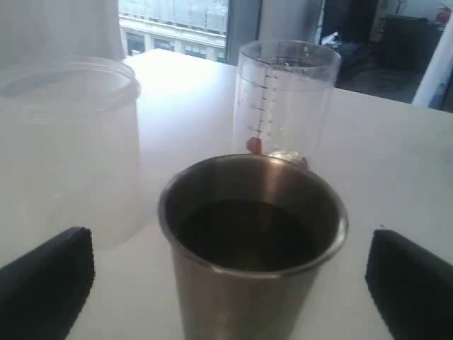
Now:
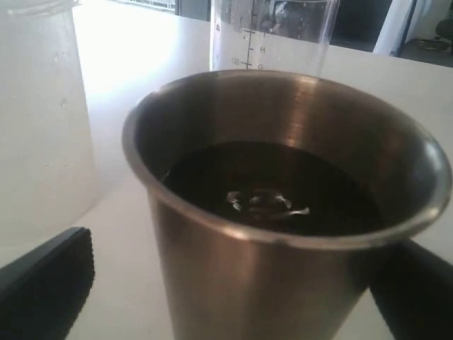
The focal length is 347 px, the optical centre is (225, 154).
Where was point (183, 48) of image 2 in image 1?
[223, 94]
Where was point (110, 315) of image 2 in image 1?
[144, 314]
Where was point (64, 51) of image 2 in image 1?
[127, 127]
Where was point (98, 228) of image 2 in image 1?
[140, 249]
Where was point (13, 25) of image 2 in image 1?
[98, 118]
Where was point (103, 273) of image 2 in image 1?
[142, 284]
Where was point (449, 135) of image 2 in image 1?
[450, 189]
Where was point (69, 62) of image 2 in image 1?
[130, 134]
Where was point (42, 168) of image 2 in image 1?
[106, 204]
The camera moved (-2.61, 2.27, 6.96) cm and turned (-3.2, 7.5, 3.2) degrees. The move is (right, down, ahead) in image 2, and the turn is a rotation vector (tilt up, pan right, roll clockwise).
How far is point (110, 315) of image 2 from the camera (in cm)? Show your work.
In image 1: (144, 314)
Lens distortion: small
With the camera's turn undone = (144, 314) rotated by (3.2, -7.5, -3.2) degrees = (106, 302)
Disparity in y = 302 - 315 = -13 px
Pixels from centre = 302 - 154 = 148 px
Depth = (focal length · move down - pixels from centre · move ahead) / disparity = (347 · 2.27 - 148 · 6.96) / (-13) = (787.69 - 1030.08) / (-13) = -242.39 / (-13) = 18.6 cm
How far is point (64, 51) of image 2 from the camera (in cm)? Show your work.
In image 1: (127, 127)
Lens distortion: small
With the camera's turn undone = (127, 127) rotated by (3.2, -7.5, -3.2) degrees = (73, 113)
Disparity in y = 113 - 51 = 62 px
Pixels from centre = 113 - 154 = -41 px
Depth = (focal length · move down - pixels from centre · move ahead) / disparity = (347 · 2.27 - (-41) · 6.96) / 62 = (787.69 - (-285.36)) / 62 = 1073.05 / 62 = 17.3 cm
